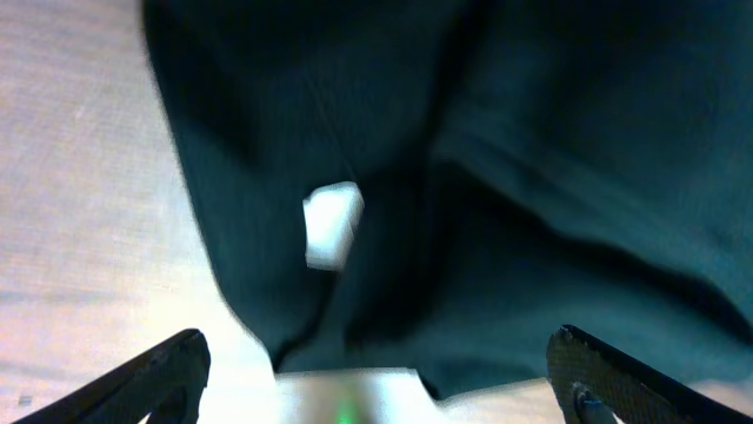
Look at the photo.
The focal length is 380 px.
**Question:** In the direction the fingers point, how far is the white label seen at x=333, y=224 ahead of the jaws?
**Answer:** About 5.7 cm, forward only.

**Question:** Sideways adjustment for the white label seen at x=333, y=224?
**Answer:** Looks like 1.6 cm to the left.

